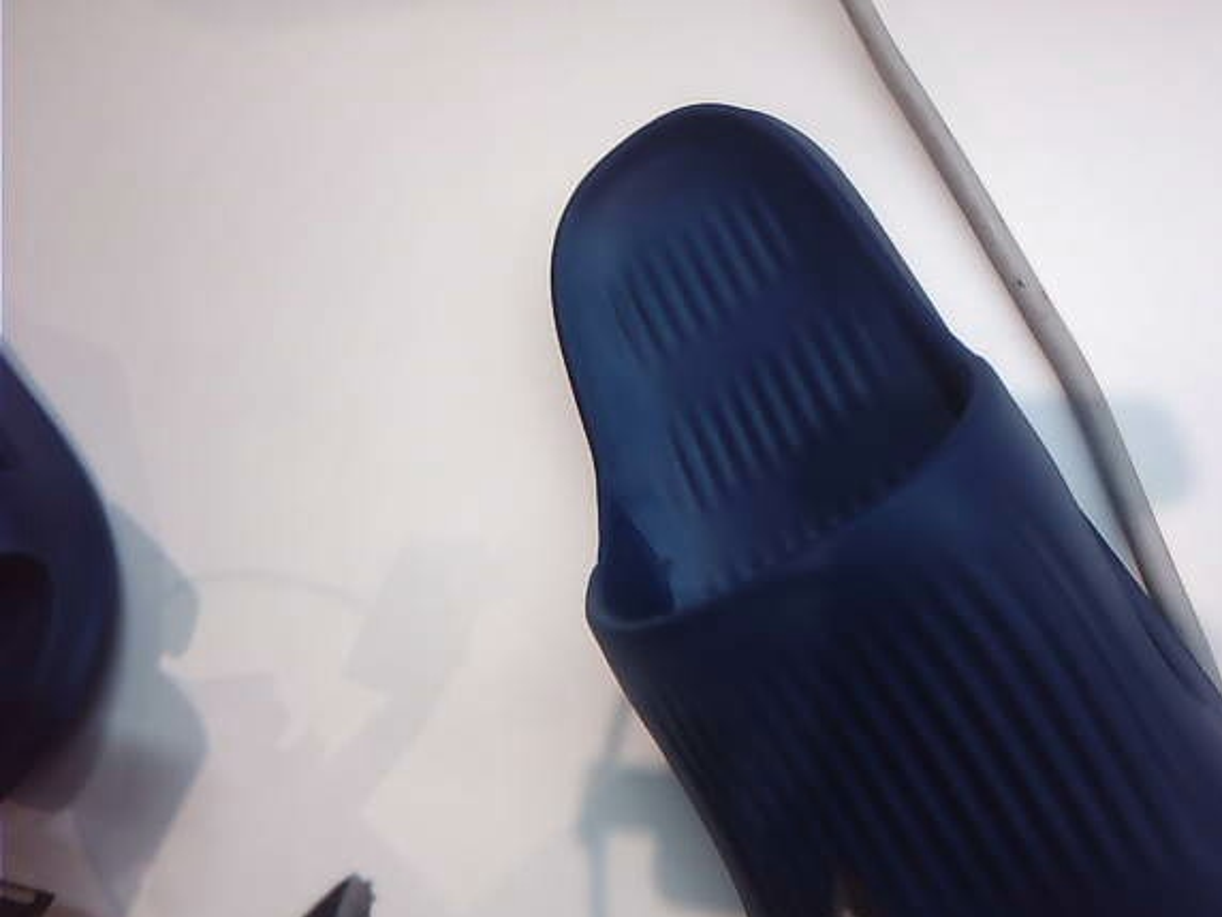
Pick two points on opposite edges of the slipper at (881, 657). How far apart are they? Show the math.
Actual size ≈ 9.7 cm
Endpoints: (686, 788), (1086, 521)
Apparent size = sqrt((1086 - 686)^2 + (788 - 521)^2) = 481 px
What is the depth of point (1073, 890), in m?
0.166
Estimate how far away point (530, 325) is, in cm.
31.3
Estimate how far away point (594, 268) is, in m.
0.267
